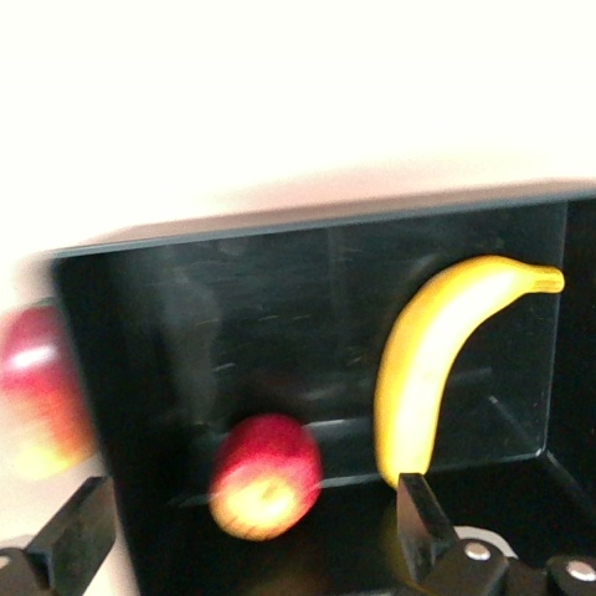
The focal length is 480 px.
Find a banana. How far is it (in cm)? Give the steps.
Position in the image: (436, 323)
Endpoints: (375, 442), (512, 259)
Span in the image = sqrt((512 - 375)^2 + (442 - 259)^2) = 229 px
Real span: about 15.8 cm
Depth = focal length * real span / span in the image = 480 * 15.8 / 229 = 33.1 cm
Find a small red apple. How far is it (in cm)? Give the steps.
Position in the image: (265, 487)
Endpoints: (214, 466), (319, 489)
Span in the image = sqrt((319 - 214)^2 + (489 - 466)^2) = 107 px
Real span: about 7.2 cm
Depth = focal length * real span / span in the image = 480 * 7.2 / 107 = 32.3 cm
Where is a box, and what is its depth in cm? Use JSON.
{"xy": [206, 323], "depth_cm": 33.0}
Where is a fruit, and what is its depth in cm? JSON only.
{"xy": [30, 366], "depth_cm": 27.7}
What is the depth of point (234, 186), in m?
0.299
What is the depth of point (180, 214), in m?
0.303
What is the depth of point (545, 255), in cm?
32.6
